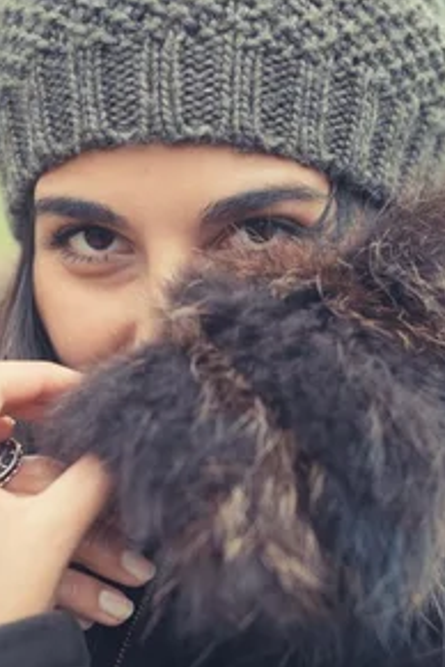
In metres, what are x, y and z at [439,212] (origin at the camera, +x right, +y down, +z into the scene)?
(0.21, -0.12, 1.40)

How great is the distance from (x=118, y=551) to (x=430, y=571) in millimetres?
299

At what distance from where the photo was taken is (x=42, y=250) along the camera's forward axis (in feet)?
5.44

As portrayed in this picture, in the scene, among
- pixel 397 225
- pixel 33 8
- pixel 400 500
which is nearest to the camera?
pixel 400 500

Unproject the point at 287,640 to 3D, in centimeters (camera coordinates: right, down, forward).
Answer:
(6, 26, 120)

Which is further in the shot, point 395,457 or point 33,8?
point 33,8

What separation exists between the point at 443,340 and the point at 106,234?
0.46 meters

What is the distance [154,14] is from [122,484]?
24.3 inches

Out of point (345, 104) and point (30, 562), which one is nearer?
point (30, 562)

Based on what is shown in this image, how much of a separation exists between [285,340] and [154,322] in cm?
15

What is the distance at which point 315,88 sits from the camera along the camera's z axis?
158cm

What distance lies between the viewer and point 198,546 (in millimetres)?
1162

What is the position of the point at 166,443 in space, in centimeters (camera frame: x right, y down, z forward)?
(-5, 9, 119)

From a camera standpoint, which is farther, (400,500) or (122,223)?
(122,223)

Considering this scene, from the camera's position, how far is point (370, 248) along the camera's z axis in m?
1.34

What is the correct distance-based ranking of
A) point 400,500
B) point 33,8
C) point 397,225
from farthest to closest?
point 33,8
point 397,225
point 400,500

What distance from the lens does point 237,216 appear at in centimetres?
150

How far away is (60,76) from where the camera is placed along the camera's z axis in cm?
164

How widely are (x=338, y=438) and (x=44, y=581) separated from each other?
0.29 m

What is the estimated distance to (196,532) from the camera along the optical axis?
1165 millimetres

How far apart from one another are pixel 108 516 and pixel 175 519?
5.7 inches

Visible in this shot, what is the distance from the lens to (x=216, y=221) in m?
1.50

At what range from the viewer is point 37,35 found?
1.67m
